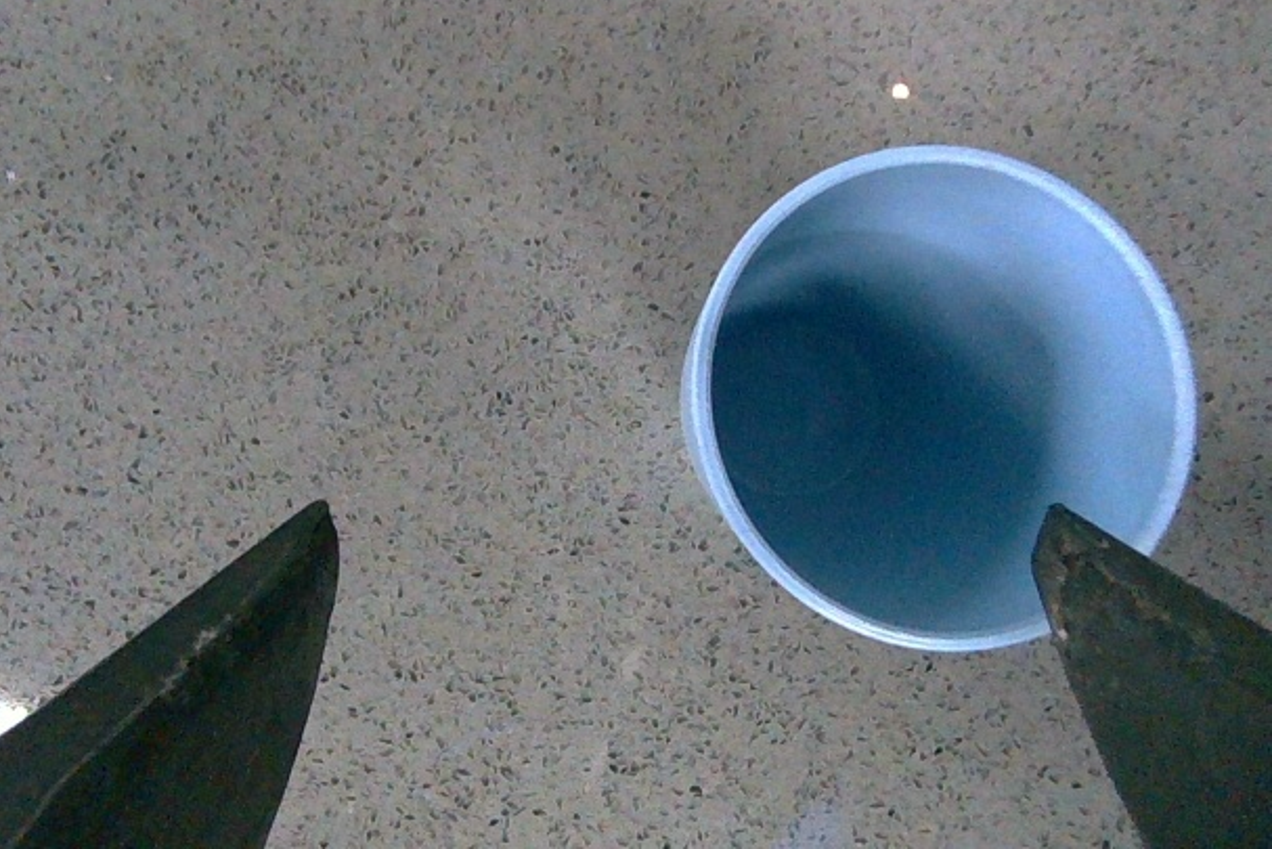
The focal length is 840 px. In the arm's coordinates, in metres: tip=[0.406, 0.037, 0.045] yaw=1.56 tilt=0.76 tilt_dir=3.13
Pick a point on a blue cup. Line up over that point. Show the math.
Blue cup: at (939, 351)
Going straight down, the gripper lands at: (625, 550)
Offset right in the image ≈ 0.071 m
Offset up in the image ≈ 0.046 m
Image right, in the arm's axes = (cos(yaw), sin(yaw)) = (cos(1.56), sin(1.56)) = (0.011, 1.000)
Image up, in the arm's axes = (-sin(yaw), cos(yaw)) = (-1.000, 0.011)
Move = offset right × image right + offset up × image up = 0.071 × (0.011, 1.000) + 0.046 × (-1.000, 0.011) = (-0.045, 0.072) m
Goal = tip + move = (0.406, 0.037) + (-0.045, 0.072) = (0.361, 0.109) m
Length of the move = √((-0.045)² + 0.072²) = 0.085 m
Lined up before the move (within 0.02 m)? 0.085 ≥ 0.02, so no
